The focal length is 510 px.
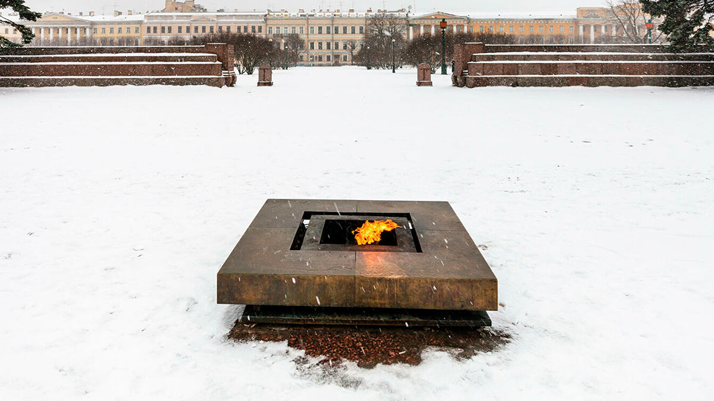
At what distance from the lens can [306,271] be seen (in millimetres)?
2875

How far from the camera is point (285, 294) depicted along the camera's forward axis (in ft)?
9.34

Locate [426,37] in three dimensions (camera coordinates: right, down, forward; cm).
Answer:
(563, -1317, 4122)

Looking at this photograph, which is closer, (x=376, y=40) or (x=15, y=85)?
(x=15, y=85)

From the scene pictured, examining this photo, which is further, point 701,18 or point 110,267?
point 701,18

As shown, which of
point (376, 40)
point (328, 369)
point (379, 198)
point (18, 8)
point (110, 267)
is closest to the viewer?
point (328, 369)

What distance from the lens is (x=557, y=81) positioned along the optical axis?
66.3 feet

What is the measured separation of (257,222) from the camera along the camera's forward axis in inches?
150

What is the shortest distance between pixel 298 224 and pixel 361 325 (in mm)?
1061

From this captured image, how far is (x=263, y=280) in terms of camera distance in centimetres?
284

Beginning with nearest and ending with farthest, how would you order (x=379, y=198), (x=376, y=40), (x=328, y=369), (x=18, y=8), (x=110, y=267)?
(x=328, y=369) < (x=110, y=267) < (x=379, y=198) < (x=18, y=8) < (x=376, y=40)

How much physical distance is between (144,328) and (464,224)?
3.01 metres

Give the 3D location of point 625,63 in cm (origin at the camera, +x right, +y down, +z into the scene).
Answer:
(1042, -533, 1986)

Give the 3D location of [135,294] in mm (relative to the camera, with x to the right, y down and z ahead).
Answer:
(-1462, 624, 3377)

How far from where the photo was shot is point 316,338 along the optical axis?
9.27 ft

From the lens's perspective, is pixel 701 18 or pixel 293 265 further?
pixel 701 18

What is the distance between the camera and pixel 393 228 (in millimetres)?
3633

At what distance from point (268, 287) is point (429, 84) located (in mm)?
21253

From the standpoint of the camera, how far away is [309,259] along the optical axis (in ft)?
10.0

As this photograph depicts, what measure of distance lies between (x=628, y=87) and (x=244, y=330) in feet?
67.4

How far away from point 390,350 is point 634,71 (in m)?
21.1

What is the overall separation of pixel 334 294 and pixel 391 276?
34 centimetres

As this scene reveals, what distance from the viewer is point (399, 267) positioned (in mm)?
2920
